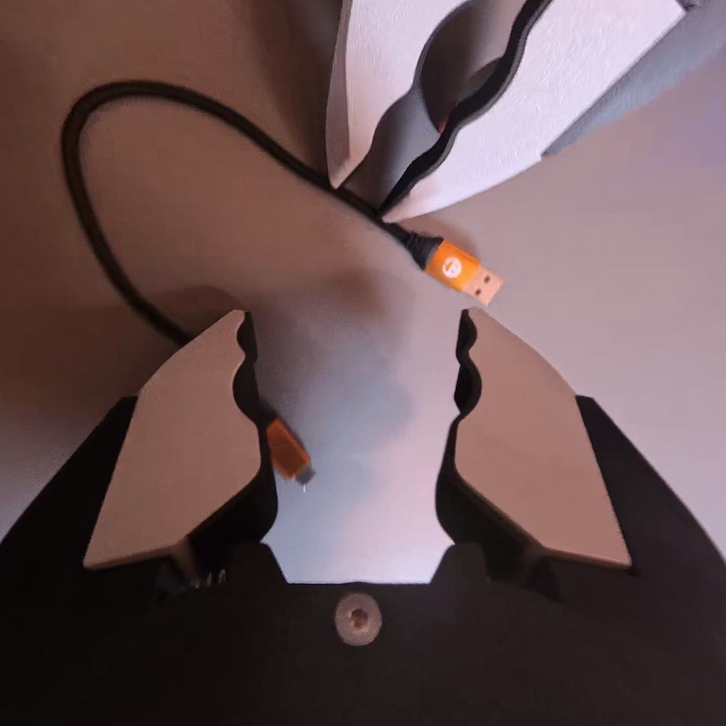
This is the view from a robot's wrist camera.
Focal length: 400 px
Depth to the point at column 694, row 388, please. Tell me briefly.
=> The point at column 694, row 388 sits about 8.2 inches away.
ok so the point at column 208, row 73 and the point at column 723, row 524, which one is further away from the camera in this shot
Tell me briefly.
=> Probably the point at column 723, row 524.
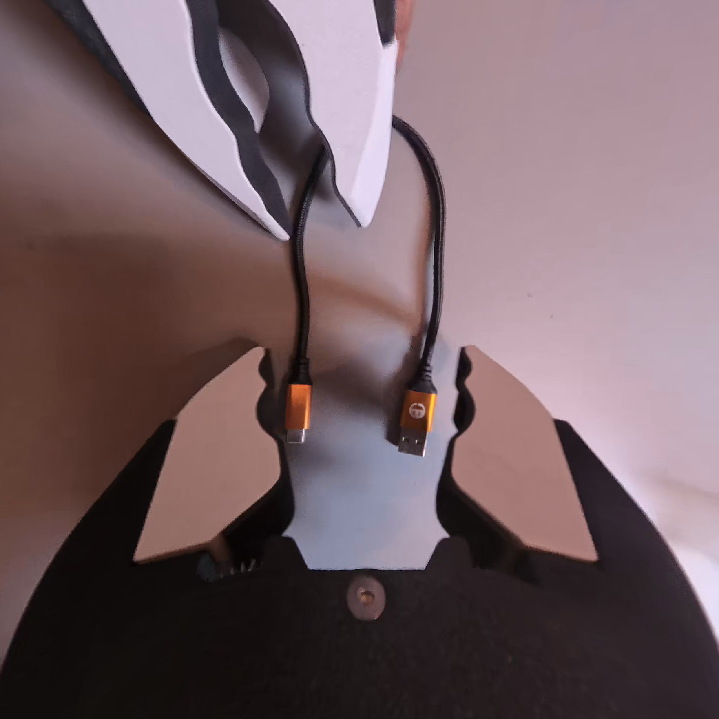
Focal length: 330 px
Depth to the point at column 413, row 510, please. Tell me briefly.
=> The point at column 413, row 510 sits about 6.2 inches away.
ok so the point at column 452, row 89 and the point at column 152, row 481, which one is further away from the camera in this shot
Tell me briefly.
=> Probably the point at column 452, row 89.
